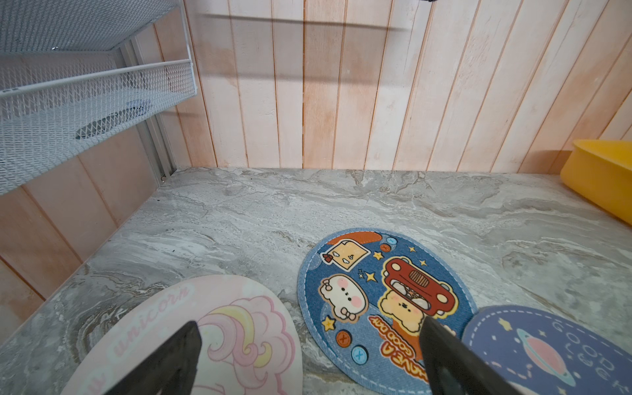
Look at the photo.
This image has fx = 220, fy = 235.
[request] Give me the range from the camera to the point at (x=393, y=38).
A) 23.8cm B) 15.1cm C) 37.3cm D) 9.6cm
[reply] C) 37.3cm
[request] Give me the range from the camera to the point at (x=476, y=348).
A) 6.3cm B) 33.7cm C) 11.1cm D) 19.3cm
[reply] D) 19.3cm
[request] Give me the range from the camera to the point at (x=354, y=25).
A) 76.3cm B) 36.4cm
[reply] B) 36.4cm
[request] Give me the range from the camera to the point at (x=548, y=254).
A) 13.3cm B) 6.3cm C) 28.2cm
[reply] C) 28.2cm
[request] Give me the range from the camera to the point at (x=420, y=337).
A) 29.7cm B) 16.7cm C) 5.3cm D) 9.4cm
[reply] D) 9.4cm
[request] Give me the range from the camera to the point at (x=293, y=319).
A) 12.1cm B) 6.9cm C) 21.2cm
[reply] C) 21.2cm
